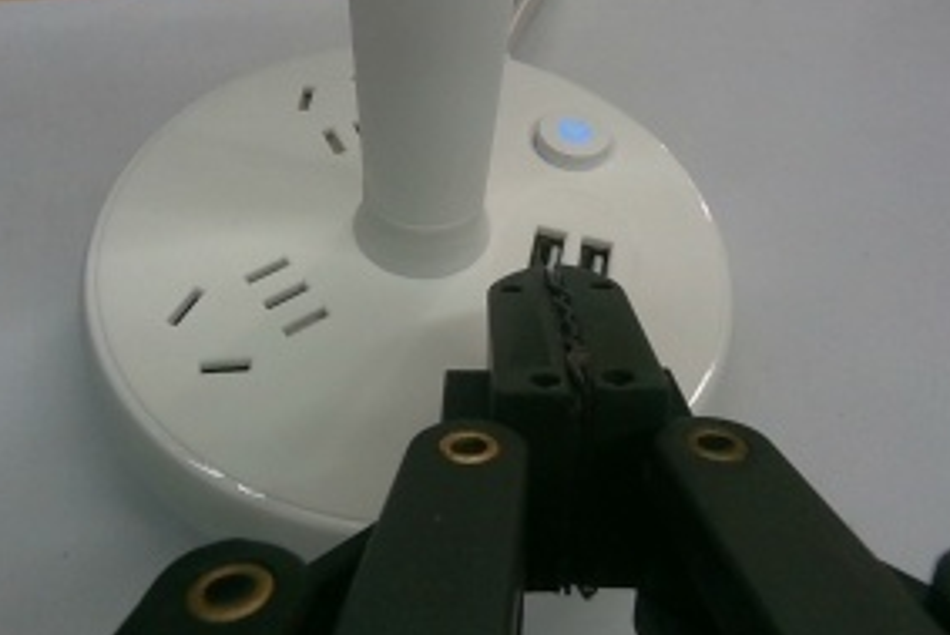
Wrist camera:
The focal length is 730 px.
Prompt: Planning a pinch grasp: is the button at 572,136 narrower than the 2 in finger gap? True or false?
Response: true

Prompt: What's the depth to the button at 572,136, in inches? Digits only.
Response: 5.9

